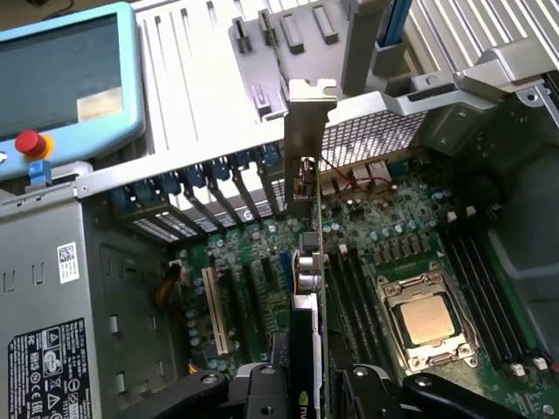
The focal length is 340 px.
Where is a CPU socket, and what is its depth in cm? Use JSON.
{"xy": [430, 323], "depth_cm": 32.7}
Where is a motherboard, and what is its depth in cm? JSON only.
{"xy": [422, 300], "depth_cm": 33.4}
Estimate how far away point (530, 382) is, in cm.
31.1
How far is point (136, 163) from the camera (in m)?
0.240
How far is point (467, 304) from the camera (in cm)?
33.3
